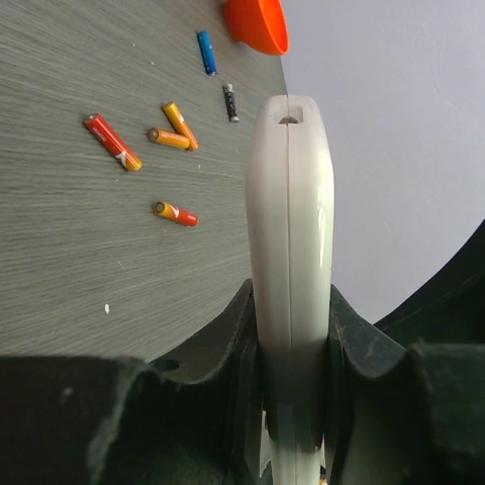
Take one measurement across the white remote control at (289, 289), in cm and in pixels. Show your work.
Real size ≈ 1.7 cm
Edge pixels: (254, 289), (329, 289)
Size in the image = 329 - 254 = 75 px
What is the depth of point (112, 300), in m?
0.233
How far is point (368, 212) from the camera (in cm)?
72.8
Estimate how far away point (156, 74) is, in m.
0.321
